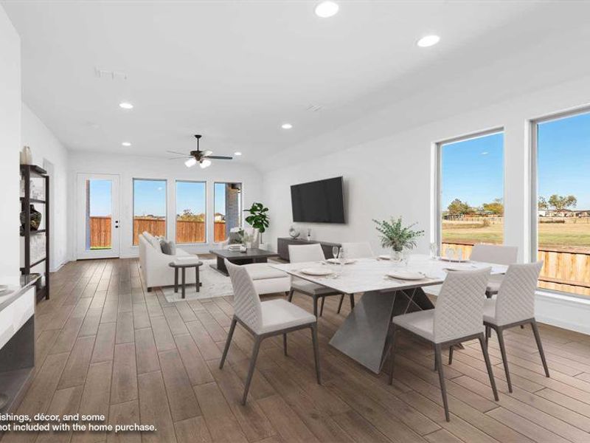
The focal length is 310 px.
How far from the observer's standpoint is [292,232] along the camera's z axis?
759 cm

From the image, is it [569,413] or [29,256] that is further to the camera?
[29,256]

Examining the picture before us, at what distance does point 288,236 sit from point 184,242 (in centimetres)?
307

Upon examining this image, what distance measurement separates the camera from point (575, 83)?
127 inches

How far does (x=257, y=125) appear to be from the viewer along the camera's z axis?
17.8 feet

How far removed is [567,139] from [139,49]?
4.40 m

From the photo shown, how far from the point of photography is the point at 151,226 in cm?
810

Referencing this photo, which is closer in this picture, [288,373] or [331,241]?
[288,373]

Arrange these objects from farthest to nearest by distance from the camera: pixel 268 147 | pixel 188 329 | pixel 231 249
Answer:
pixel 268 147
pixel 231 249
pixel 188 329

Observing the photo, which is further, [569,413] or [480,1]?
[480,1]

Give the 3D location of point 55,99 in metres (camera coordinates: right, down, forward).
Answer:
(-3.27, -1.67, 3.86)

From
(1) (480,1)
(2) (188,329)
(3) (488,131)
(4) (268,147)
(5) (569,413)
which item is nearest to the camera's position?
(5) (569,413)

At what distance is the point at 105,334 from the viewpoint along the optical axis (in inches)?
108

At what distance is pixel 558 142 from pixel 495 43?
54.0 inches

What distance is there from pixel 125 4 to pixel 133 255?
6.84m

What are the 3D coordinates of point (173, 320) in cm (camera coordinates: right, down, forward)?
(-131, 106, 317)

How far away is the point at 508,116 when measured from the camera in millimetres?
3740

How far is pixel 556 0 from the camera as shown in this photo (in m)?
2.45

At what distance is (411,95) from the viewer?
4216 millimetres

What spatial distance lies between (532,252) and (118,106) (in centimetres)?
559

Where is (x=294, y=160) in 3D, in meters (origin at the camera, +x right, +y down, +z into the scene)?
(-0.06, -1.50, 7.60)

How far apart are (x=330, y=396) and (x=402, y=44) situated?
9.81 ft

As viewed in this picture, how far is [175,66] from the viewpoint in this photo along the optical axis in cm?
314
